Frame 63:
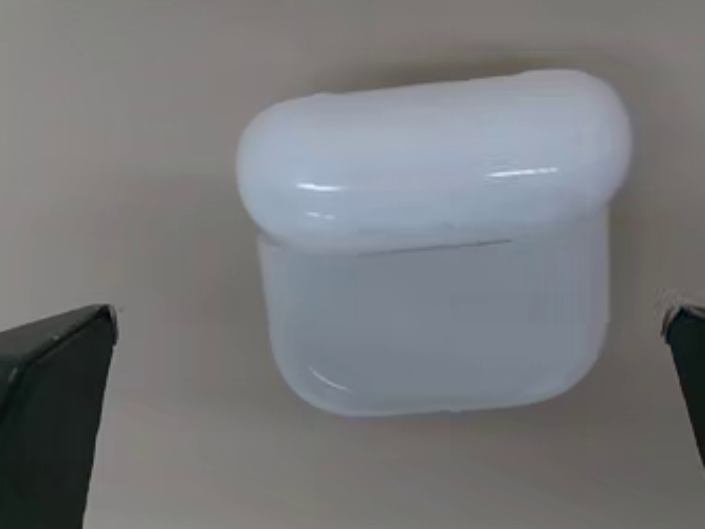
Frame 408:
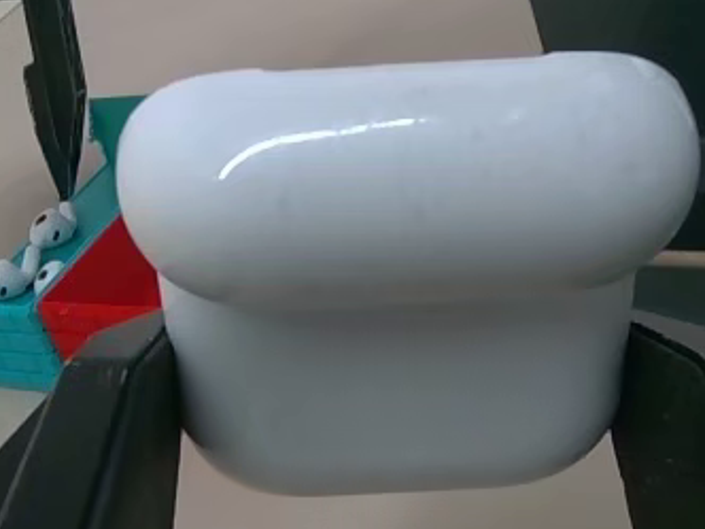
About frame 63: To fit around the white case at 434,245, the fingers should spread 50 millimetres.
